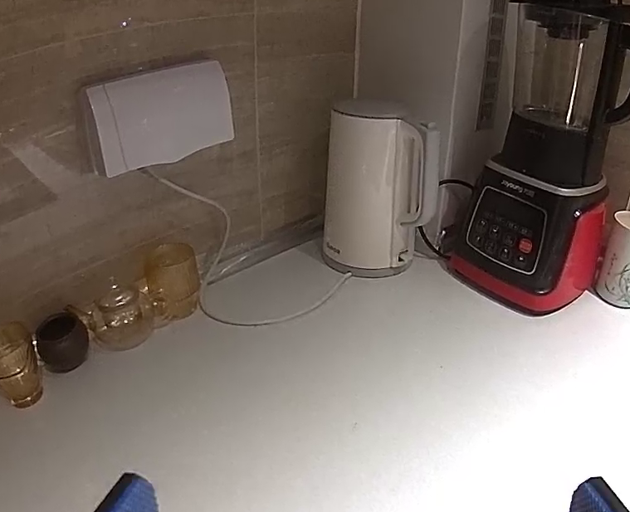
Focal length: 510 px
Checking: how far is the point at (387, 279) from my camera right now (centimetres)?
Roughly 81.2 centimetres.
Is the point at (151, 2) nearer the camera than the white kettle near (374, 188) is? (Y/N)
Y.
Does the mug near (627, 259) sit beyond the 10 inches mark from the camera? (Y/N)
Y.
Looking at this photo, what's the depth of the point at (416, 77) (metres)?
Roughly 0.780 metres.
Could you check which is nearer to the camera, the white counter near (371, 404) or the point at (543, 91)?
The white counter near (371, 404).
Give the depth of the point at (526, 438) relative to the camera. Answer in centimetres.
Roughly 50.3 centimetres.
